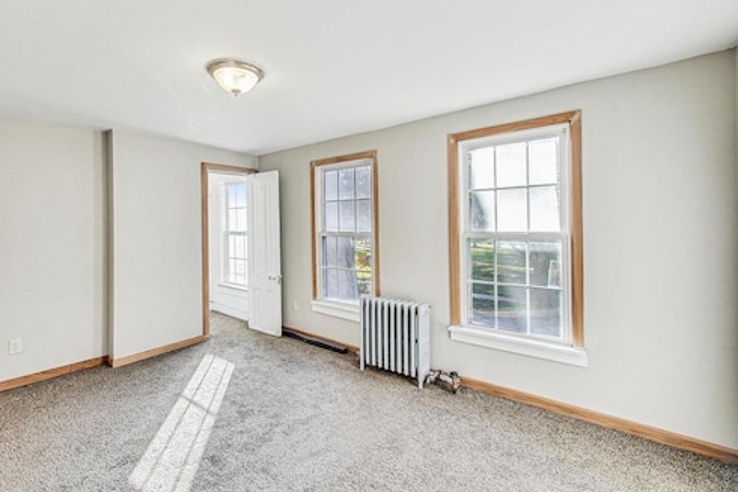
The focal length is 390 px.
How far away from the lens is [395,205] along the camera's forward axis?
375 centimetres

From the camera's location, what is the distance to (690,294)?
249 centimetres

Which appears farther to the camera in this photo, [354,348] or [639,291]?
[354,348]

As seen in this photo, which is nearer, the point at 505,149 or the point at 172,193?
the point at 505,149

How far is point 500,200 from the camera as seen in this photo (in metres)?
3.24

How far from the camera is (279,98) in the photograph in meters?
2.89

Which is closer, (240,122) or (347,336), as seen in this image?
(240,122)

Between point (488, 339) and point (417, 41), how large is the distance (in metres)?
2.23

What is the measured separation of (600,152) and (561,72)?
0.58 metres

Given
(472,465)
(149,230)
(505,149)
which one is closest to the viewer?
(472,465)

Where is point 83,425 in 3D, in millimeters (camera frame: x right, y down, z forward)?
(-1952, 1223, 2476)

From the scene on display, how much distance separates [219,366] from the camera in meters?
3.67

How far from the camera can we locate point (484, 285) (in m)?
3.34

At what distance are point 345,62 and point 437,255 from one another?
5.92 feet

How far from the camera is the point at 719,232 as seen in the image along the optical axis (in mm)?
2418

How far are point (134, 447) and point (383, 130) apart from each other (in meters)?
3.23

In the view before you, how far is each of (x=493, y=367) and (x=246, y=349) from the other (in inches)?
100

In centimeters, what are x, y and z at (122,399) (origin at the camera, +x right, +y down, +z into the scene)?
(-193, 120, 287)

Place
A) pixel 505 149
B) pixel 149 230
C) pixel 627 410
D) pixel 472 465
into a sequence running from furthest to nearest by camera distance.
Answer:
pixel 149 230, pixel 505 149, pixel 627 410, pixel 472 465

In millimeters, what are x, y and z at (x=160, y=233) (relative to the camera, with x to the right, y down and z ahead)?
(-2225, -127, 3976)

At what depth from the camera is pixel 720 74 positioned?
2.40m

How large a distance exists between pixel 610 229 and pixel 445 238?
3.87ft

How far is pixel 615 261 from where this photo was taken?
2.72m
